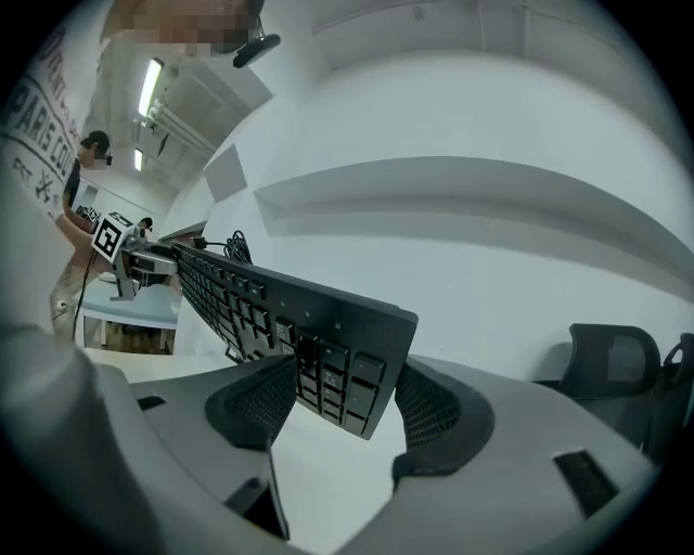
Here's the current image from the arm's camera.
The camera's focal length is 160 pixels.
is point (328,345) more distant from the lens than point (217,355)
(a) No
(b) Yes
(a) No
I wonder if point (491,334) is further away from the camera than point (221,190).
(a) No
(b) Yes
(a) No
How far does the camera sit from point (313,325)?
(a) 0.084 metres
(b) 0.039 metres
(a) 0.084 metres
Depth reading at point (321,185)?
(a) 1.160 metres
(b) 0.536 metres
(b) 0.536 metres
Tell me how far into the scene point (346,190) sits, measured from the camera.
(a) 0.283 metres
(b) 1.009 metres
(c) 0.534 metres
(c) 0.534 metres
